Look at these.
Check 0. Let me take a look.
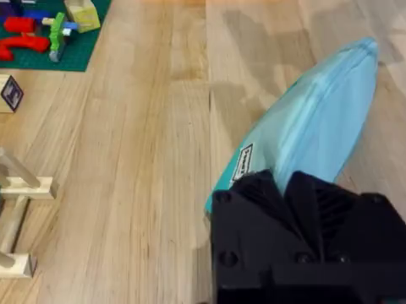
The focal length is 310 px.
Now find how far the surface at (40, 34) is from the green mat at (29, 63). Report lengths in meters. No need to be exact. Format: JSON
{"result_m": 0.04}
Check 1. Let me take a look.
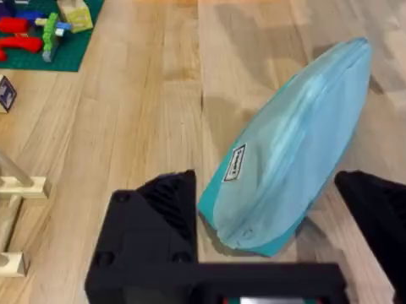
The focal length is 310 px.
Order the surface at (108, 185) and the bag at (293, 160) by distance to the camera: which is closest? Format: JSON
{"result": "bag at (293, 160)"}
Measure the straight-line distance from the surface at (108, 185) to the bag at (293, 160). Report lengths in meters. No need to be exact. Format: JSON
{"result_m": 0.17}
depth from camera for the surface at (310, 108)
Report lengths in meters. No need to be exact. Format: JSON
{"result_m": 0.22}
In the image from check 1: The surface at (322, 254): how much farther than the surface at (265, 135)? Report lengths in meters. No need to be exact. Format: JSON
{"result_m": 0.04}
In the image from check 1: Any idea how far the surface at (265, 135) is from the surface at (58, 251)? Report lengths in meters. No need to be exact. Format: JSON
{"result_m": 0.19}
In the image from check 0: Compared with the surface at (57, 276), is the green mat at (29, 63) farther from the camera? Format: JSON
{"result": true}
